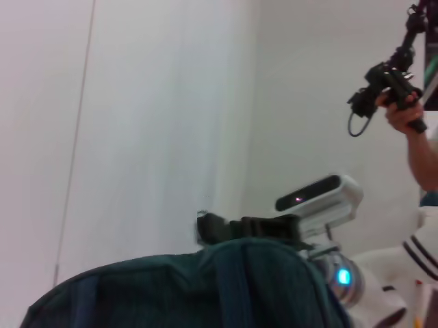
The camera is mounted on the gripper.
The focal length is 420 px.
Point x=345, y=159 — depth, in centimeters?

I'd say 140.5 centimeters.

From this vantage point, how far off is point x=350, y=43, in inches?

Depth: 56.7 inches.

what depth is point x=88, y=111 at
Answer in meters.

Somewhere near 0.655 meters.

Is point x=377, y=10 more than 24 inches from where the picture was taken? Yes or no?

yes

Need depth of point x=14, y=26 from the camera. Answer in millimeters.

It's 515 millimeters away.

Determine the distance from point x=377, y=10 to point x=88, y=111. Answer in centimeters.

About 116.5 centimeters apart.

